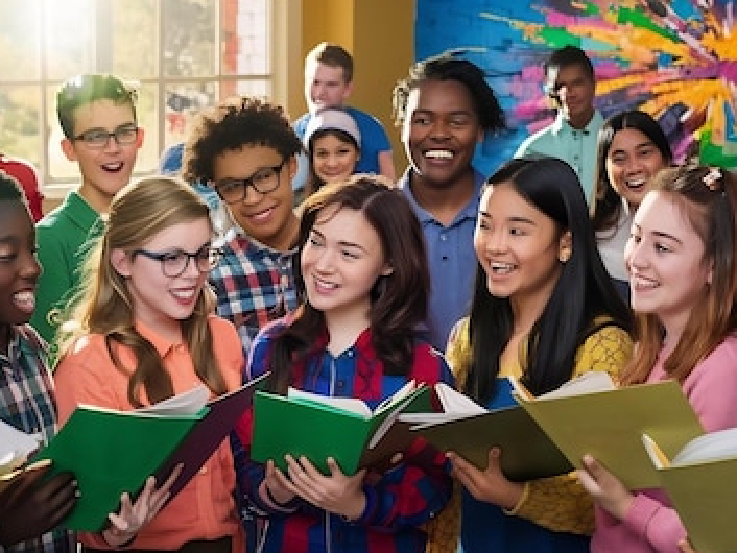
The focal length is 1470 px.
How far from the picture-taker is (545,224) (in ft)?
8.44

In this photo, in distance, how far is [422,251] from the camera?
2.63m

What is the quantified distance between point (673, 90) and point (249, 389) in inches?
193

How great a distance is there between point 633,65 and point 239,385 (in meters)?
4.67

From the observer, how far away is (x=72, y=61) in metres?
7.39

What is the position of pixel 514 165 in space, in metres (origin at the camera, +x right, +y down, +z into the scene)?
(0.26, -0.20, 2.62)

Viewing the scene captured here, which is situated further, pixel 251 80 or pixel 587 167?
pixel 251 80

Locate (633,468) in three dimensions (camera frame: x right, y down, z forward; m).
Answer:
(0.38, 0.28, 2.12)

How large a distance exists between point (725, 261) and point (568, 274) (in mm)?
302

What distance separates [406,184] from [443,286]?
381 mm

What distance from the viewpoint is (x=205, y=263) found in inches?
104

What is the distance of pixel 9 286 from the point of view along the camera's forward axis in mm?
2390

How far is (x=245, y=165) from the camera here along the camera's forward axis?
3.29 meters

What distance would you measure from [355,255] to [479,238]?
0.23m

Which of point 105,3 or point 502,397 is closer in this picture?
point 502,397

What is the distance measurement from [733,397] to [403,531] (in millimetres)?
623

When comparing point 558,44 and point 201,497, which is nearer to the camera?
point 201,497

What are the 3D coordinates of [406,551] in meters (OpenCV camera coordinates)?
(0.06, 0.47, 2.52)

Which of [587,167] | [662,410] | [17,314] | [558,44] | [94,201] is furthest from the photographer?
[558,44]

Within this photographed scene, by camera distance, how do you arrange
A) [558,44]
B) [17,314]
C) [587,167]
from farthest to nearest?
[558,44]
[587,167]
[17,314]

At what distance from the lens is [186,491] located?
8.20 feet

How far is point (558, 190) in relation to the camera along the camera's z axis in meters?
2.58

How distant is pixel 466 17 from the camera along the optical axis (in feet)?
25.4
